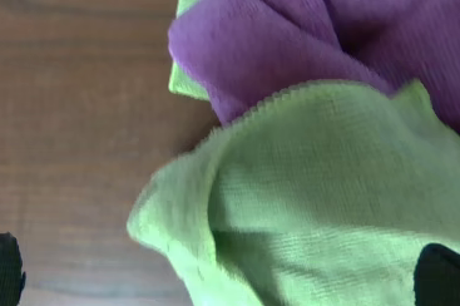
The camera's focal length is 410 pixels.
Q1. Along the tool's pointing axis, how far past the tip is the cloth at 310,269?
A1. It's 0.073 m.

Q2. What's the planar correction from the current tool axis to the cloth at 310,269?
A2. The gripper should go 0.044 m to the right and 0.069 m down.

